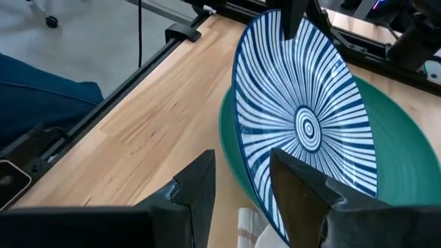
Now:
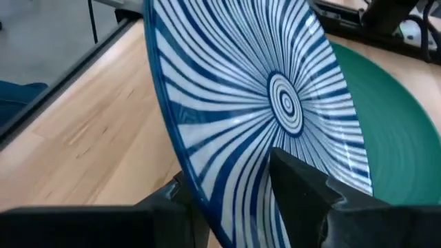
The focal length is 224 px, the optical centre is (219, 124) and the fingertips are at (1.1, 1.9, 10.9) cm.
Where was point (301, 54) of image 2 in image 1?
[328, 94]
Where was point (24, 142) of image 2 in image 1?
[93, 136]
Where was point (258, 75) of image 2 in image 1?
[288, 107]
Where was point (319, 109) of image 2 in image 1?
[337, 136]
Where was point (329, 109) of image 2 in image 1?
[347, 137]
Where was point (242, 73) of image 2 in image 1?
[276, 105]
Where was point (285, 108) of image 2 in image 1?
[306, 132]
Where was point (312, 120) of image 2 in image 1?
[328, 143]
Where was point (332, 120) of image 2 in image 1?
[349, 146]
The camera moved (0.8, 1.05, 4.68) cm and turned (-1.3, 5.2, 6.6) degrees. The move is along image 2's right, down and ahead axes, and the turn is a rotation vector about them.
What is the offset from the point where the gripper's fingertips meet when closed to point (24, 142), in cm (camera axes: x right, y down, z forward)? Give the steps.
Match in image 1: (93, 136)
Lens distortion: small
Without the rotation = (93, 136) rotated by (1.3, -5.2, -6.6) degrees = (67, 148)
Parallax in x = 67 − 24 = 43 px
Pixels from centre = 67 − 219 = -152 px
Depth = (focal length × move right − pixels from centre × move ahead) / parallax = (224 × 0.8 − (-152) × 4.68) / 43 = (179.2 − (-711.36)) / 43 = 890.56 / 43 = 20.7 cm
Right of the camera ≈ -18.3 cm
Down from the camera ≈ 1.7 cm
Offset = (right, down, depth) − fingertips = (-18.3, 1.7, 20.7) − (1.1, 1.9, 10.9) = (-19.4, -0.2, 9.8) cm
Between the fingers? no
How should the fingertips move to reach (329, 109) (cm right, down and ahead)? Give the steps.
Match in image 1: (347, 137)
Lens distortion: small
Without the rotation = (347, 137) rotated by (1.3, -5.2, -6.6) degrees = (322, 118)
Parallax in y = 118 − 109 = 9 px, too small to triangulate
Depth ≈ 16.8 cm
Right of the camera = (x − centre x) × depth / focal length = (329 − 219) × 16.8 / 224 = 8.2 cm
Down from the camera = (y − centre y) × depth / focal length = (109 − 124) × 16.8 / 224 = -1.1 cm
Offset = (right, down, depth) − fingertips = (8.2, -1.1, 16.8) − (1.1, 1.9, 10.9) = (7.1, -3.0, 5.9) cm
Between the fingers? no
